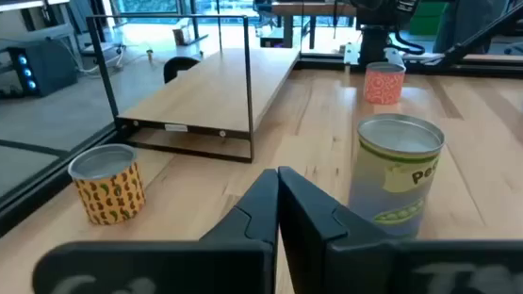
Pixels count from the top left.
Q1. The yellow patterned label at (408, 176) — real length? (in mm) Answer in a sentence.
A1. The overall length of the yellow patterned label at (408, 176) works out to 36 mm.

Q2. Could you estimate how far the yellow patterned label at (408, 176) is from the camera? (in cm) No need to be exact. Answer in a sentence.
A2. In camera coordinates, the yellow patterned label at (408, 176) has a depth of 23 cm.

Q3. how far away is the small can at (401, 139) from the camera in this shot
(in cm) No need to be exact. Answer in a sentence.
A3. From where the picture was taken, the small can at (401, 139) is about 23 cm away.

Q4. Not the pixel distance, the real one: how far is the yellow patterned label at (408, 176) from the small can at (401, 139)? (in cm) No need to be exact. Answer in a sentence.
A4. The actual distance between the yellow patterned label at (408, 176) and the small can at (401, 139) is close to 3 cm.

